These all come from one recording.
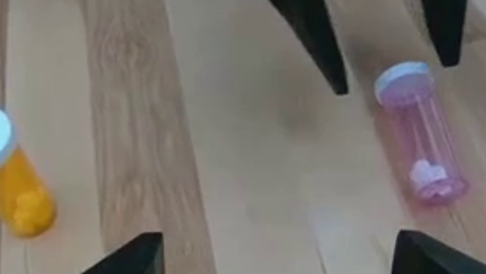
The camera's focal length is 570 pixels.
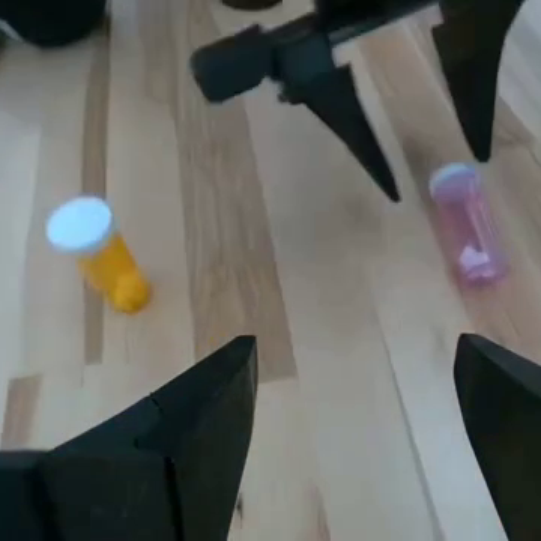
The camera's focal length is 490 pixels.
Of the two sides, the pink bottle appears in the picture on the right.
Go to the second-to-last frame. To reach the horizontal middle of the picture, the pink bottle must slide left.
